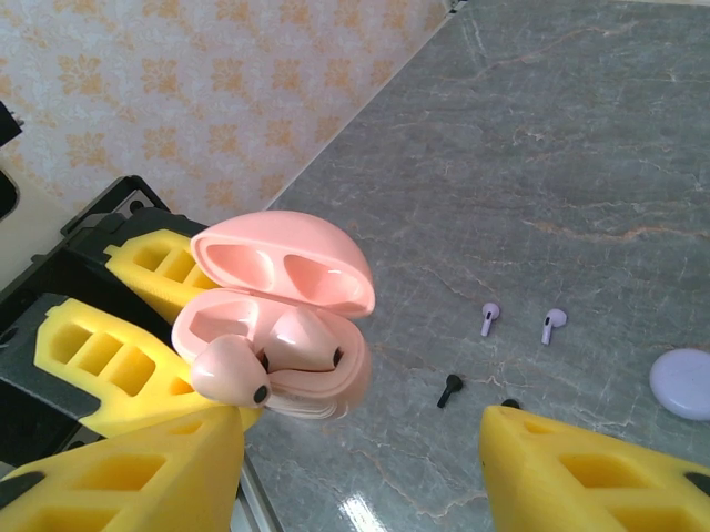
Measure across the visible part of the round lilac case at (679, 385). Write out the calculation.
True size ~ 4.6 cm
Edges: (679, 349), (679, 416)
Size in the image = 416 - 349 = 67 px
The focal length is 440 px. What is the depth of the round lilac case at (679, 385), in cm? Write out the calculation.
Depth = focal length * true size / size in the image = 440 * 4.6 / 67 = 30.2 cm
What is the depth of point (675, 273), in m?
0.35
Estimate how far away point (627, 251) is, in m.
0.38
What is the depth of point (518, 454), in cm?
7.3
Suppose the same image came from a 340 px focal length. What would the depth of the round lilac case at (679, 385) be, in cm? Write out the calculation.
Depth = focal length * true size / size in the image = 340 * 4.6 / 67 = 23.3 cm
